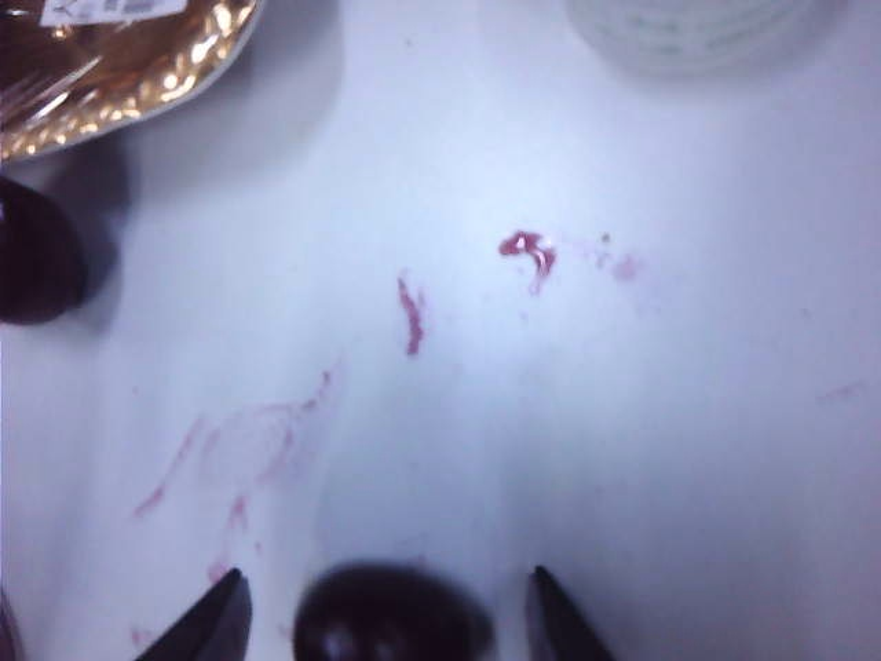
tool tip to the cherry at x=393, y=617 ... 6 millimetres
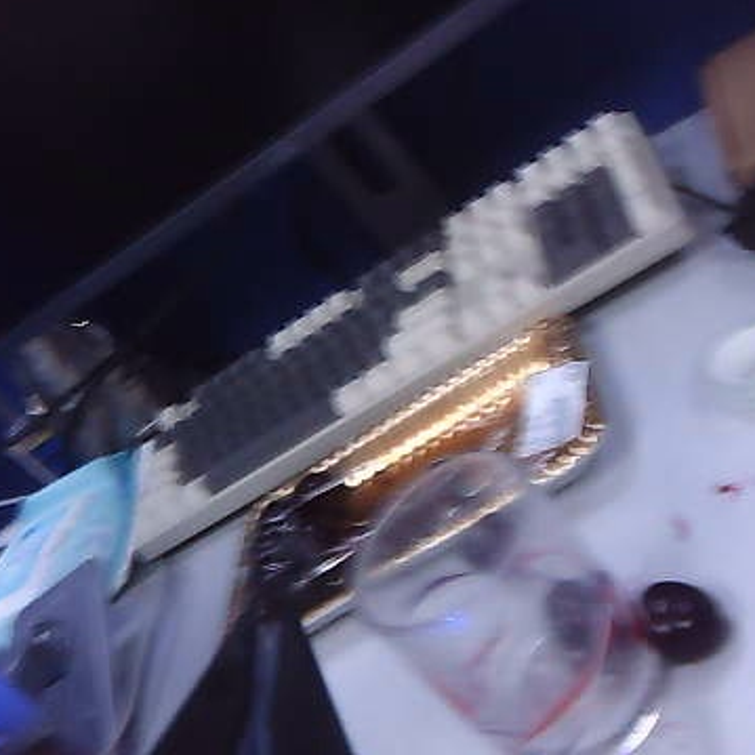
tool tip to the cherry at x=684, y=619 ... 284 millimetres
